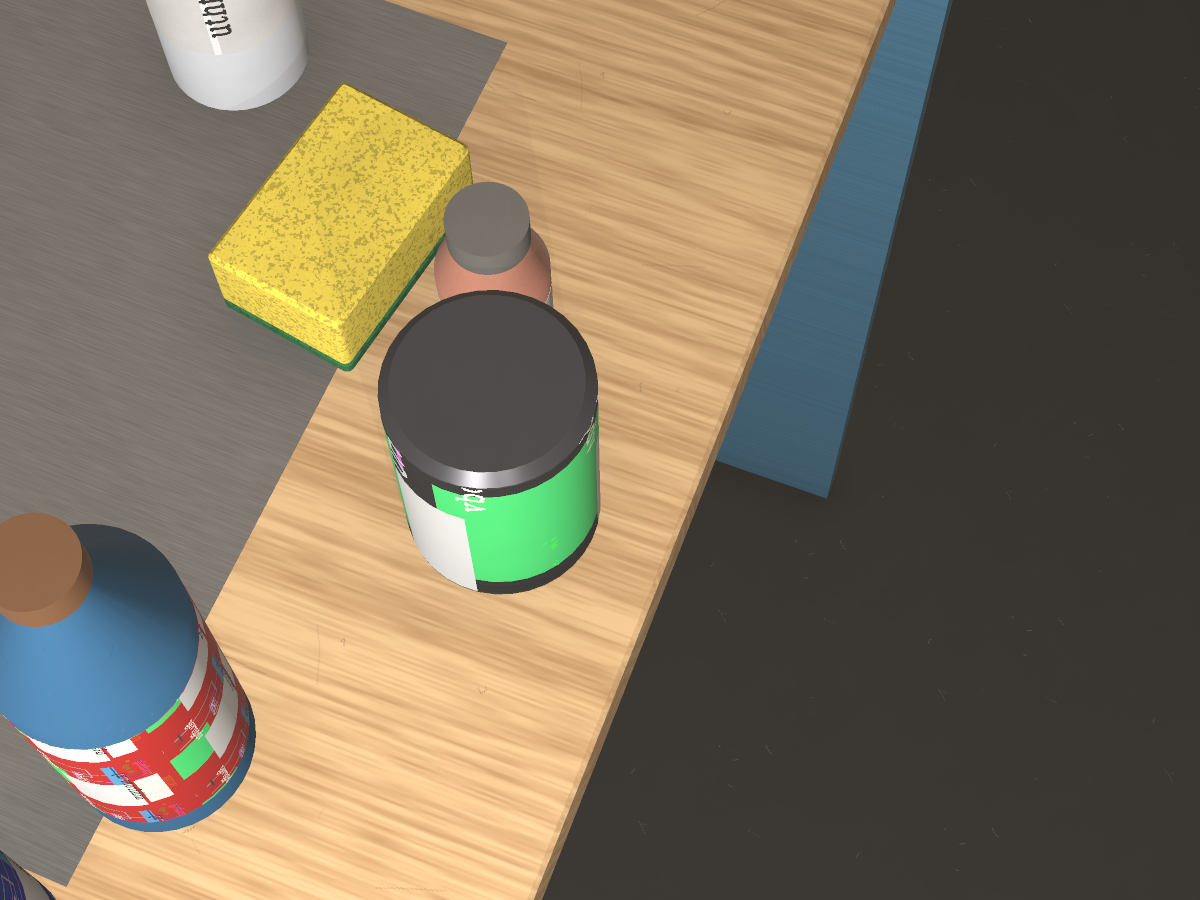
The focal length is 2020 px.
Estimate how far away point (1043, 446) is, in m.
1.736
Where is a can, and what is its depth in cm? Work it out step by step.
Pixel: (494, 439)
Edges: (388, 444), (598, 439)
Apparent size = sqrt((598 - 388)^2 + (444 - 439)^2) = 210 px
Physical size ≈ 7.1 cm
Distance = focal length * physical size / apparent size = 2020 * 7.1 / 210 = 68.3 cm
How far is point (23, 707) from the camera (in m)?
0.604
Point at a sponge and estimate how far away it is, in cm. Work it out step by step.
Pixel: (342, 226)
Edges: (268, 328), (419, 120)
Apparent size = sqrt((419 - 268)^2 + (328 - 120)^2) = 257 px
Physical size ≈ 10.1 cm
Distance = focal length * physical size / apparent size = 2020 * 10.1 / 257 = 79.4 cm
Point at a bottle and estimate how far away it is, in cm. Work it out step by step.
Pixel: (118, 674)
Edges: (11, 723), (200, 615)
Apparent size = sqrt((200 - 11)^2 + (723 - 615)^2) = 218 px
Physical size ≈ 6.5 cm
Distance = focal length * physical size / apparent size = 2020 * 6.5 / 218 = 60.2 cm
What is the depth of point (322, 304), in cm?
76.5
